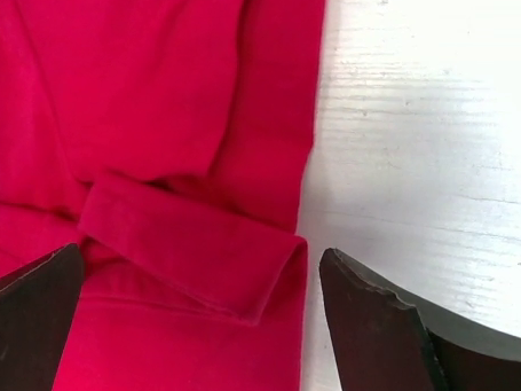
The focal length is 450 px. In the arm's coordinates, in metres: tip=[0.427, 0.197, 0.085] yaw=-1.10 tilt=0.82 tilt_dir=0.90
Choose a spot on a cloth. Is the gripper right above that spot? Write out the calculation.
Cloth: at (135, 64)
Going straight down, the gripper lands at: (244, 235)
Gap right in the image: about -0.058 m
Gap up in the image: about 0.073 m
Image right, in the arm's axes = (cos(yaw), sin(yaw)) = (cos(-1.10), sin(-1.10)) = (0.454, -0.891)
Image up, in the arm's axes = (-sin(yaw), cos(yaw)) = (0.891, 0.454)
Move = gap right * image right + gap up * image up = -0.058 * (0.454, -0.891) + 0.073 * (0.891, 0.454) = (0.039, 0.085) m
New position = tip + move = (0.427, 0.197) + (0.039, 0.085) = (0.466, 0.282) m
Distance to move = sqrt(0.039^2 + 0.085^2) = 0.094 m
Lined up (within 0.02 m)? 0.094 >= 0.02, so no
